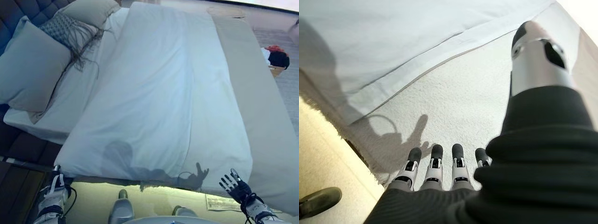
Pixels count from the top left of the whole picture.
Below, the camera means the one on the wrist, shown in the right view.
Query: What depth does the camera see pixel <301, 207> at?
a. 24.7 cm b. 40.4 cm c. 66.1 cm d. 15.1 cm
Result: b. 40.4 cm
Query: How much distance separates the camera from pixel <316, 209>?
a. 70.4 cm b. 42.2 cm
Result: b. 42.2 cm
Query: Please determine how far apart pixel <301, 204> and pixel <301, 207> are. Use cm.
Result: 0.9 cm
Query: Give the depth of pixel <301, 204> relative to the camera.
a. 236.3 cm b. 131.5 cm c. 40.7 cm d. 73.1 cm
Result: c. 40.7 cm
